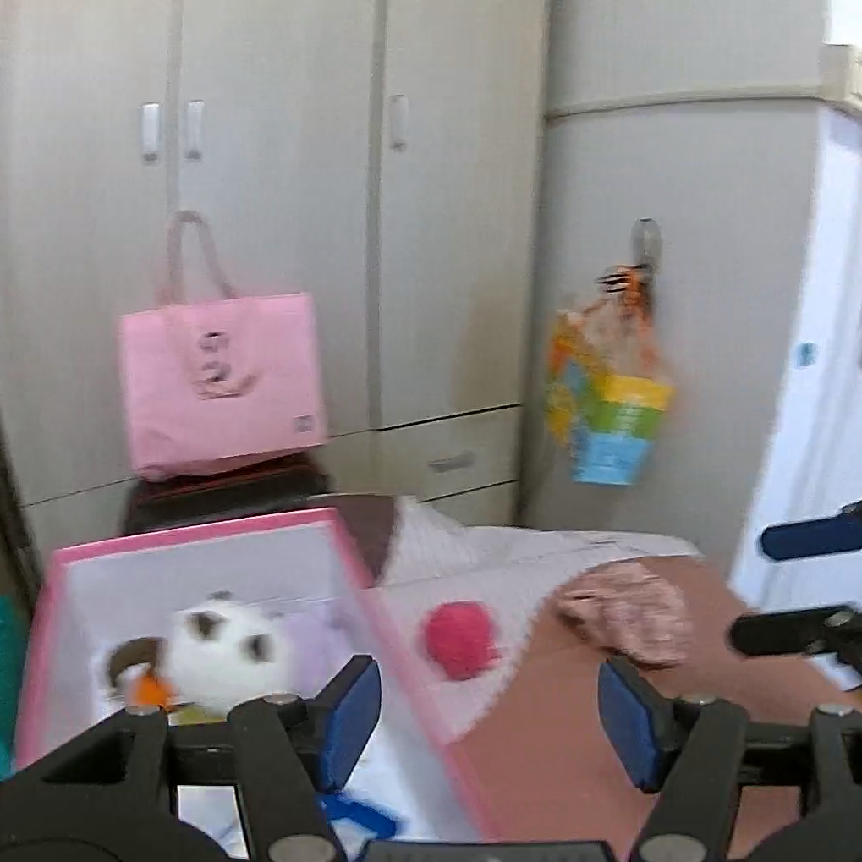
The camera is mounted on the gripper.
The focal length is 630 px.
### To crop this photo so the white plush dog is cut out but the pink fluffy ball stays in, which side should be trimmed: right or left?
left

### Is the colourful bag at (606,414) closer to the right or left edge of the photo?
right

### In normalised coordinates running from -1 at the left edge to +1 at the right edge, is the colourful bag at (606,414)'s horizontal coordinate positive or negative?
positive

